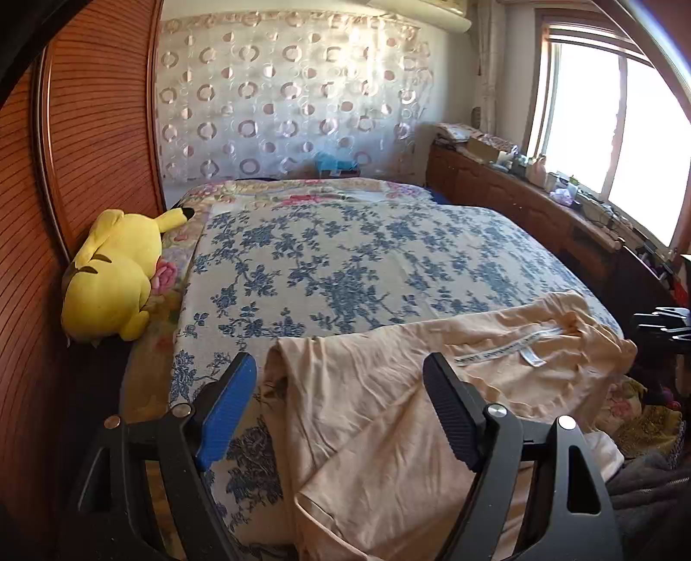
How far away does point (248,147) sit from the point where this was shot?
Approximately 172.3 centimetres.
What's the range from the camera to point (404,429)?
16.6 centimetres.
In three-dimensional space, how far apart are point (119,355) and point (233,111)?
It comes to 183.6 centimetres.
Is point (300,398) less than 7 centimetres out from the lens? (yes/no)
no
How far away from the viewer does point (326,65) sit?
It's about 144.3 centimetres away.
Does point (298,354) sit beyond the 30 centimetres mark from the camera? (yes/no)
no
